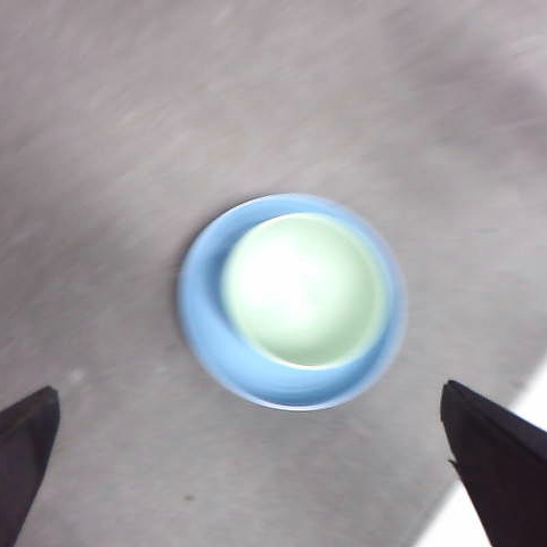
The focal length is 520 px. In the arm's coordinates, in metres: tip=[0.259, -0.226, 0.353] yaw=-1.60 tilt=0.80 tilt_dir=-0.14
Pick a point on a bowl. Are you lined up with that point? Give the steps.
Bowl: at (303, 291)
Where the gripper would land, going straight down: (209, 483)
Gap right in the picture ~ 0.082 m
Gap up in the picture ~ 0.168 m
Picture right, in the arm's axes = (cos(yaw), sin(yaw)) = (cos(-1.60), sin(-1.60)) = (-0.029, -1.000)
Picture up, in the arm's axes = (-sin(yaw), cos(yaw)) = (1.000, -0.029)
Move = gap right * picture right + gap up * picture up = 0.082 * (-0.029, -1.000) + 0.168 * (1.000, -0.029) = (0.166, -0.087) m
Goal = tip + move = (0.259, -0.226) + (0.166, -0.087) = (0.425, -0.313) m
Distance to move = sqrt(0.166**2 + (-0.087)**2) = 0.187 m
Lined up (within 0.02 m)? 0.187 >= 0.02, so no
